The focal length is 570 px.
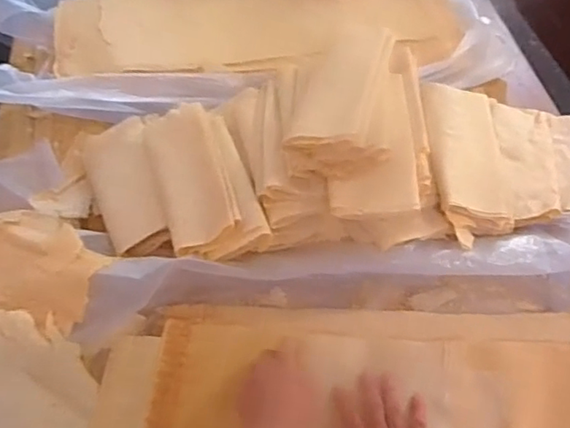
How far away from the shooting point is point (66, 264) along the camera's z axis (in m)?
0.751

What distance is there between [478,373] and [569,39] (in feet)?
5.035

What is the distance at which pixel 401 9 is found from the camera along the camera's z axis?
118.6 centimetres

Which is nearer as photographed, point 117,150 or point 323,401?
point 323,401

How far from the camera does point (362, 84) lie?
79.4 cm

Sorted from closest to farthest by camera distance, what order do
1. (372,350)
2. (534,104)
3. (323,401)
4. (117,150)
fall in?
(323,401), (372,350), (117,150), (534,104)

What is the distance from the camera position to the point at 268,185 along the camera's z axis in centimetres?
77.1

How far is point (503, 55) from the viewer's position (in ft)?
3.472

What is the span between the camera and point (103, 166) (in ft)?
3.047

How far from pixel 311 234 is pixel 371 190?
0.110 m

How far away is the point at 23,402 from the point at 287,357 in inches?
11.83

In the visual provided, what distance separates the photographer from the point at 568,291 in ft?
2.584

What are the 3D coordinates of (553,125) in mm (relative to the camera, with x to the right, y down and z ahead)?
(493, -162, 984)

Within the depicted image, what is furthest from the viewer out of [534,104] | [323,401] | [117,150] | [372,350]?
[534,104]

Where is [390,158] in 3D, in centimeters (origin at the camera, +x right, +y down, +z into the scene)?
(13.9, -7.1, 72.3)

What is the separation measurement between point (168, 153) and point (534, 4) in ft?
5.523

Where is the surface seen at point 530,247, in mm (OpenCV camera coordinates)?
(357, 49, 775)

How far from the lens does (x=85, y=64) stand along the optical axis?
43.52 inches

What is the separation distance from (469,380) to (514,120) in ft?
1.604

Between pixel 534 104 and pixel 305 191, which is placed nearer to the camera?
pixel 305 191

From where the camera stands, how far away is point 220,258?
74.9 cm

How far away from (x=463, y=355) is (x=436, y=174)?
262 mm
